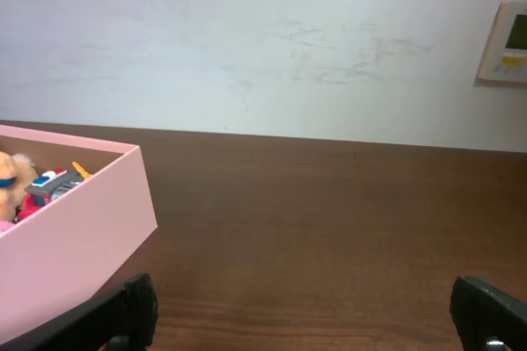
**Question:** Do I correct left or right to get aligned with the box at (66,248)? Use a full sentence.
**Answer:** With respect to the fingers, the box is located on the left.

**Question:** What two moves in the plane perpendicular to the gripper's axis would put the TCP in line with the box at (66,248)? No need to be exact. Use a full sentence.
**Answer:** In the tool frame, pointing the fingers straight at the box at (66,248) calls for a shift of 19cm left and 8cm down.

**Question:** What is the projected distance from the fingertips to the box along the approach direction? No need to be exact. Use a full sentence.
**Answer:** Moving straight along its axis, the tool tip reaches the level of the box after 12cm.

